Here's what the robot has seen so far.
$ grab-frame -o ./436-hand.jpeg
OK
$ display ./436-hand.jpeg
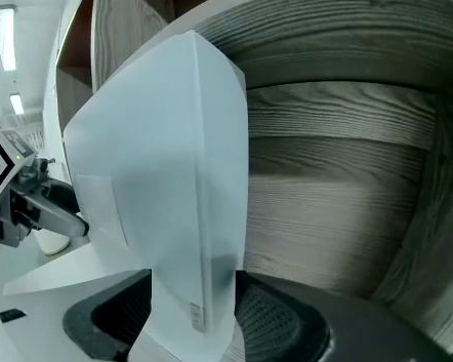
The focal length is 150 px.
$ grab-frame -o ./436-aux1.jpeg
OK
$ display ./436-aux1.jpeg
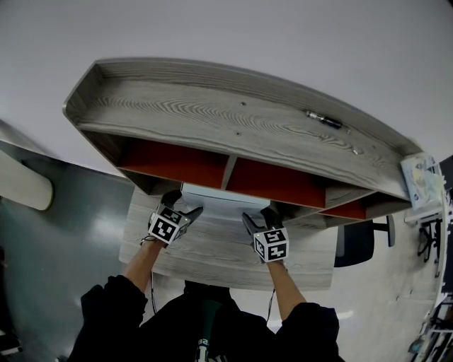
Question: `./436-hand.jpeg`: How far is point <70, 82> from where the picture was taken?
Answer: about 245 millimeters

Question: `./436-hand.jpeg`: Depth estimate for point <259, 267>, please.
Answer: about 232 millimeters

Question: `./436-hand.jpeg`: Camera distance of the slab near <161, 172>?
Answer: about 71 millimeters

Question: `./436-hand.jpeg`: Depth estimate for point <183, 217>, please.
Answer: about 70 millimeters

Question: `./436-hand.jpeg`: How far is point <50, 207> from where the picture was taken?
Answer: about 108 millimeters

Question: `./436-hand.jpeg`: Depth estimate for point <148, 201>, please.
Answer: about 79 millimeters

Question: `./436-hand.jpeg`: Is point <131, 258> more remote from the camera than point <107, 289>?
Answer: yes

